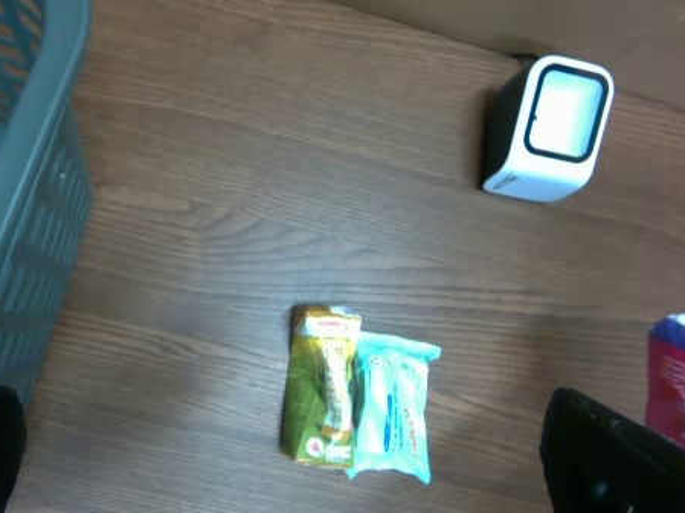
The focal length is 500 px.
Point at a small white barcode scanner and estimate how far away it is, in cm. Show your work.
Location: (549, 115)
Endpoints: (528, 198), (563, 57)
Span in the image = √((563 - 528)² + (198 - 57)²) = 145 px
True span ≈ 13.6 cm
Distance from the camera = focal length · true span / span in the image = 500 · 13.6 / 145 = 46.9 cm
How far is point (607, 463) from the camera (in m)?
0.071
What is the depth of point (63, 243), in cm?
35.8
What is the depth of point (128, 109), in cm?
47.9
